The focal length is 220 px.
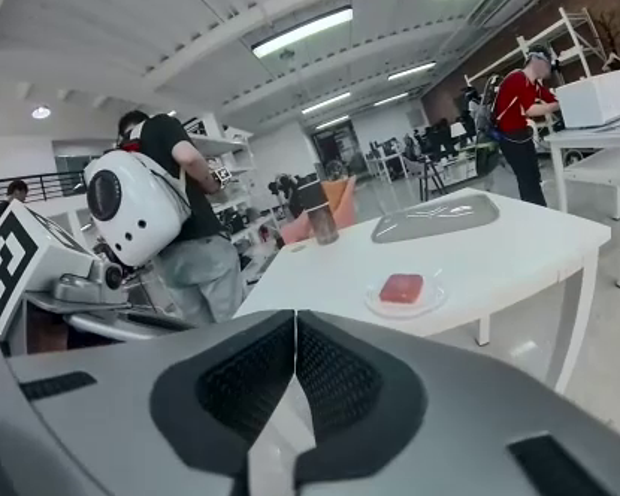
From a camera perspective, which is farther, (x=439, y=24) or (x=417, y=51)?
(x=417, y=51)

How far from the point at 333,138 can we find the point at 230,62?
3.09m

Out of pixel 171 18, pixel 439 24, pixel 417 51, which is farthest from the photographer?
pixel 417 51

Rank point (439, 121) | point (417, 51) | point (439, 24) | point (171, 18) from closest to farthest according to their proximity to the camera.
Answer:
point (171, 18) < point (439, 24) < point (417, 51) < point (439, 121)

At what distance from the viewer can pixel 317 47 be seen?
2.73 m

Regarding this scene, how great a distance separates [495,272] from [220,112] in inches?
188.37

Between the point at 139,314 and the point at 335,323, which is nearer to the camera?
the point at 335,323

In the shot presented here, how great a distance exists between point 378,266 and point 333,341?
1.550 feet

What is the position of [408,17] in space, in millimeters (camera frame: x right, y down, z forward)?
(1688, -3602, 2312)

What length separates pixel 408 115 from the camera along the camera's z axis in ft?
15.50

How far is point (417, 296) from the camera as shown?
36.9cm

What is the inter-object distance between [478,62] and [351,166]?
393.1 centimetres

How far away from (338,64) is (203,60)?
2406 millimetres

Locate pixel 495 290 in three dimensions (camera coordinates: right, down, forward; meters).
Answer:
(0.293, 0.080, 0.313)

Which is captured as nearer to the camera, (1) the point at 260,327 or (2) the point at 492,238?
(1) the point at 260,327

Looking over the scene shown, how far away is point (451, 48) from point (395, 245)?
20.091 feet

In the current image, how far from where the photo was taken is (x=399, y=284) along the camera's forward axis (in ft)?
1.30

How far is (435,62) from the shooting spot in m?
3.75

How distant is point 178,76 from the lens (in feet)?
7.23

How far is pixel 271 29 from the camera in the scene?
1933mm

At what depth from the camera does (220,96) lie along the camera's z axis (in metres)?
3.27

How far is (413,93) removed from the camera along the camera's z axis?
449.1cm

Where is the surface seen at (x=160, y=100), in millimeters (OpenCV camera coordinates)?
(-1998, -1858, 2221)
